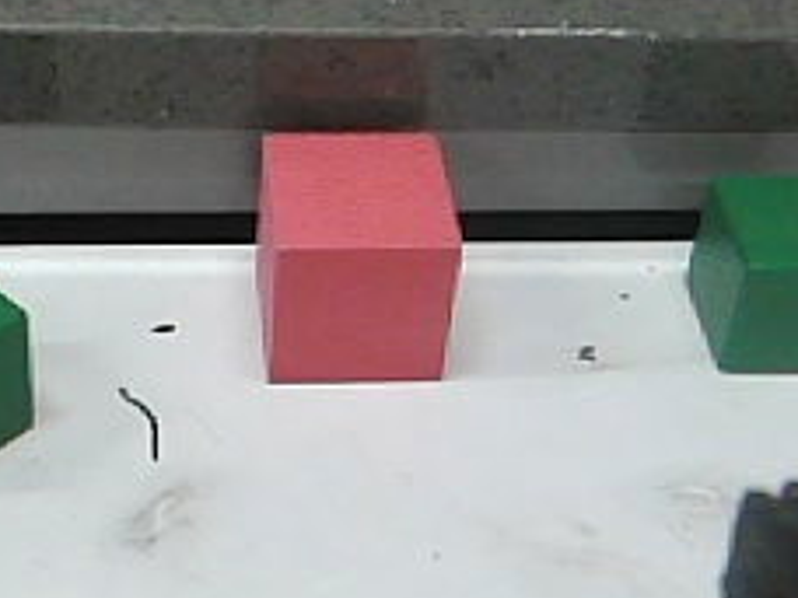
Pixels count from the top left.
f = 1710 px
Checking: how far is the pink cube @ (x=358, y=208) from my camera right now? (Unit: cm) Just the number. 55.2
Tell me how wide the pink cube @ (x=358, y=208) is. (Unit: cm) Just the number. 6.3
